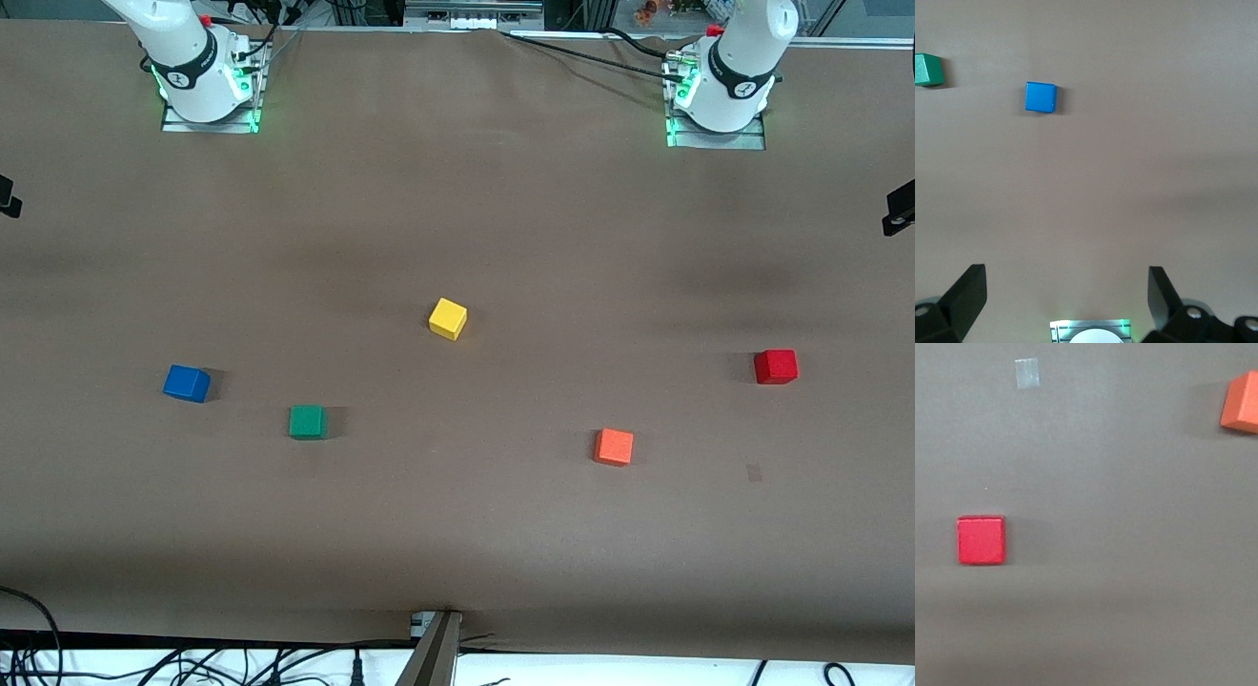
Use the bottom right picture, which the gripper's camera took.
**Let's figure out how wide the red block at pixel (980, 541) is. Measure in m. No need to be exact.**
0.05 m

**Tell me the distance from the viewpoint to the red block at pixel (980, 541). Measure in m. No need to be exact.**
0.53 m

